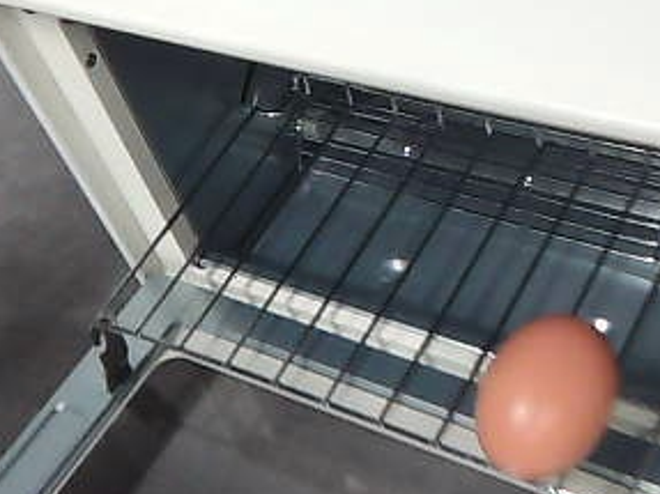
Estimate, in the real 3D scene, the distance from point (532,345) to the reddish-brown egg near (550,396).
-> 2.1 cm
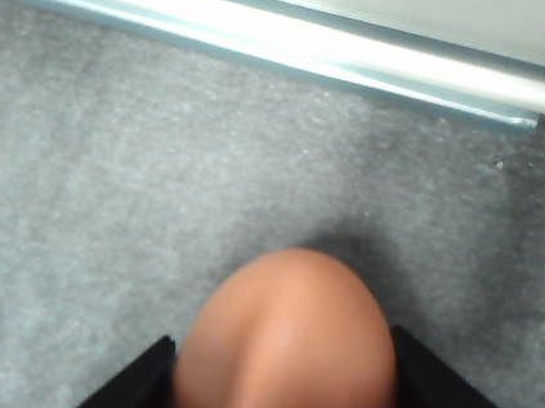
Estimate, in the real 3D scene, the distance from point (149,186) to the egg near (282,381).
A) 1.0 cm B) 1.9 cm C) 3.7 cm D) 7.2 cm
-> D) 7.2 cm
